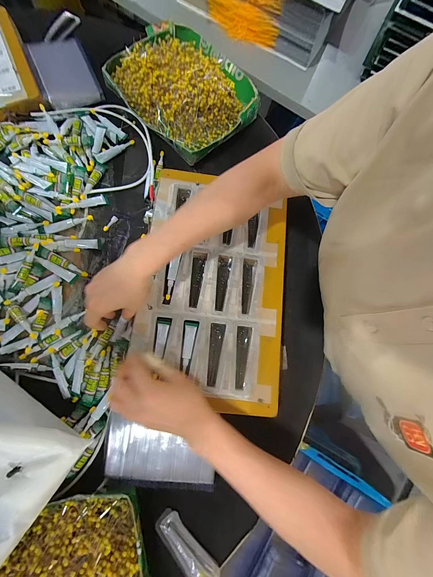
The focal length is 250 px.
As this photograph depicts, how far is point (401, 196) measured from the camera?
0.22 metres

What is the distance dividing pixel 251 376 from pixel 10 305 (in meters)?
0.38

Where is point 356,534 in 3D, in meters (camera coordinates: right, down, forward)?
(0.145, 0.254, 0.254)

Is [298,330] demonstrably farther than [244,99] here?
No

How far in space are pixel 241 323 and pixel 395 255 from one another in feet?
0.74

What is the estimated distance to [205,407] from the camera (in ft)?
0.97

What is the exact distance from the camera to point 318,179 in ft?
0.85

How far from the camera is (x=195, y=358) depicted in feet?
1.21

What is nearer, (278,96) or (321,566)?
(321,566)

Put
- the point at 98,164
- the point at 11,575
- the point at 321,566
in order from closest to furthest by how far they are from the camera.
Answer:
1. the point at 321,566
2. the point at 11,575
3. the point at 98,164

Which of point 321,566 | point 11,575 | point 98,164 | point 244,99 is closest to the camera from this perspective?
point 321,566

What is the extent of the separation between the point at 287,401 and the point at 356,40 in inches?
37.25

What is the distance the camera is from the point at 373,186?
0.750ft

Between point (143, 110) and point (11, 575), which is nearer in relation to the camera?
point (11, 575)

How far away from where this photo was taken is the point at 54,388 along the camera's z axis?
0.38m

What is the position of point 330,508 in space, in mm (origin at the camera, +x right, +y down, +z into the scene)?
(124, 240, 269)

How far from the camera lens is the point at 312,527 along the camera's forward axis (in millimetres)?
252

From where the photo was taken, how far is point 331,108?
0.24 m

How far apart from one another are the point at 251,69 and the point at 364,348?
696 millimetres

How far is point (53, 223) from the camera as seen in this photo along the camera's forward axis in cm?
42.2

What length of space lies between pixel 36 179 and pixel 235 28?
555 millimetres

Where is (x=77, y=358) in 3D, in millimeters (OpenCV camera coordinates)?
(-214, 107, 380)

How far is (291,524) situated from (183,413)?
0.16 meters
